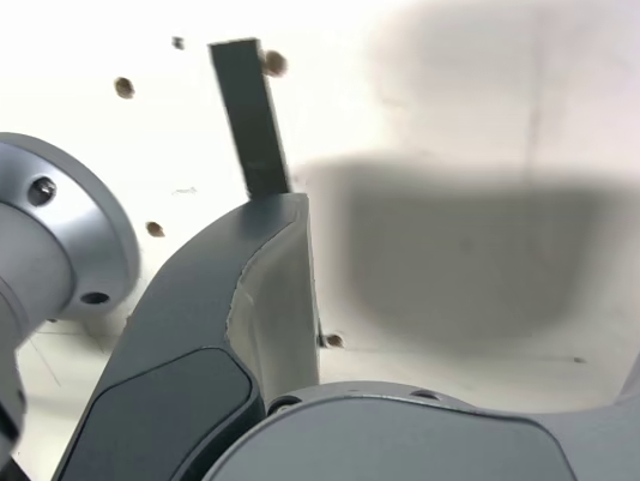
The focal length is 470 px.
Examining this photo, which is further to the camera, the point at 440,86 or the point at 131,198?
the point at 131,198

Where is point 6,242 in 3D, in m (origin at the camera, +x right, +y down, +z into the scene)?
(-0.130, 0.001, 0.188)

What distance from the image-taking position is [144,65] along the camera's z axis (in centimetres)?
17.8

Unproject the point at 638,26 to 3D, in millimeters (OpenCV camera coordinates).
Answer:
(95, -63, 142)

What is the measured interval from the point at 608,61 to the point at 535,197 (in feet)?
0.16

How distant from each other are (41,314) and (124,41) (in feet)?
0.40

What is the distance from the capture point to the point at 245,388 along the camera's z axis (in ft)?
0.22

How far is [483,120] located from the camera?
16.5 centimetres

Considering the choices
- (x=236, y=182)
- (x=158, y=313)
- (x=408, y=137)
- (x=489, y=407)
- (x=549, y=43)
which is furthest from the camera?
(x=489, y=407)

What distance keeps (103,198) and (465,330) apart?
177mm

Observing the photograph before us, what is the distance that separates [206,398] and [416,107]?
5.21 inches

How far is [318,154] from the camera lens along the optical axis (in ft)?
0.60

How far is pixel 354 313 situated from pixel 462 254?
0.193ft

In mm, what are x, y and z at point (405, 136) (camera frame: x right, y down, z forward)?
(31, -38, 173)

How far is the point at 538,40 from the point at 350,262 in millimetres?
109

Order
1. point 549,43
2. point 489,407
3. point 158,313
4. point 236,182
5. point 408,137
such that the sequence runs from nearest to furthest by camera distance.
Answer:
point 158,313, point 549,43, point 408,137, point 236,182, point 489,407

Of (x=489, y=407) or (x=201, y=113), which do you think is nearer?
(x=201, y=113)

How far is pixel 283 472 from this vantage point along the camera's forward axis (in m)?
0.05

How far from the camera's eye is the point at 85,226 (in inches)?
8.24

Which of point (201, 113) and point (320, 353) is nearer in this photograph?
point (201, 113)

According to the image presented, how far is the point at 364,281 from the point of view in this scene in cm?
21.3

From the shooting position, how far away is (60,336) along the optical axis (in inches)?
11.18

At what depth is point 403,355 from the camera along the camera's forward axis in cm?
23.3
